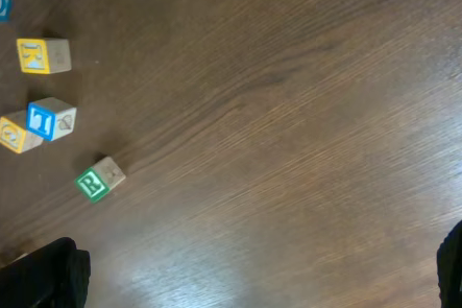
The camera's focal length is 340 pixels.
**Which direction in the image, down or up, should the yellow corner block at pixel (32, 47) be moved toward the cube at pixel (101, 178)?
A: down
B: up**
A

**Quick one: the cube at pixel (101, 178) wider than 2 inches?
A: Yes
B: No**
B

**Right or left? Which way must the yellow corner block at pixel (32, 47) be moved for it to appear horizontally centred in the photo?
A: left
B: right**
B

